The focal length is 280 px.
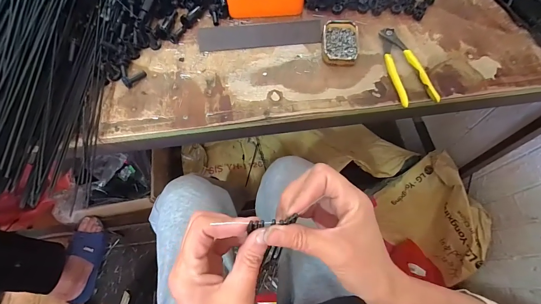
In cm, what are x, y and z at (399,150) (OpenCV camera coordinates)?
(43.5, -0.4, 94.5)

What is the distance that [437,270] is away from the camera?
89.3 centimetres

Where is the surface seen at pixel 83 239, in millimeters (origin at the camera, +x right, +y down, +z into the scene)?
(-579, 270, 865)

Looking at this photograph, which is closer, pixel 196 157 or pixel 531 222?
pixel 531 222

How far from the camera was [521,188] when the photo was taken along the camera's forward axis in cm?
69.3

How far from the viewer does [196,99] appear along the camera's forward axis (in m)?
0.455

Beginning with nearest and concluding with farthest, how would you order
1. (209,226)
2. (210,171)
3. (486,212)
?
(209,226), (486,212), (210,171)

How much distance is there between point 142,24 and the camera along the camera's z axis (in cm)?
49.0

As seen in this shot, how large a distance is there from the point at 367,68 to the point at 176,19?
1.188ft

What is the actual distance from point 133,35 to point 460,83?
55.6 cm

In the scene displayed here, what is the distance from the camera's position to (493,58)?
1.564 feet

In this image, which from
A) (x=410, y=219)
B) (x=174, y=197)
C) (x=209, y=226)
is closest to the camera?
(x=209, y=226)

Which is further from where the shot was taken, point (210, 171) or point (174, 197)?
point (210, 171)

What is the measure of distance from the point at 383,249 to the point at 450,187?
75.0cm

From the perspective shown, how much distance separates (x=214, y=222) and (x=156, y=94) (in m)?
0.316

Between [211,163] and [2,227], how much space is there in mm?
707

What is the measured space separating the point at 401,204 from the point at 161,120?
80.9 centimetres

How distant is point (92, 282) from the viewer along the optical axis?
33.86 inches

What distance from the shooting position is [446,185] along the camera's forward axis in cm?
85.4

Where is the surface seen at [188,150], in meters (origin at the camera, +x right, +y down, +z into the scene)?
(-0.338, -0.005, 1.156)

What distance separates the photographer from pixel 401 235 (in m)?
0.972

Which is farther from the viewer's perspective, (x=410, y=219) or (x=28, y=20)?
(x=410, y=219)

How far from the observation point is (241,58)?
0.495 metres
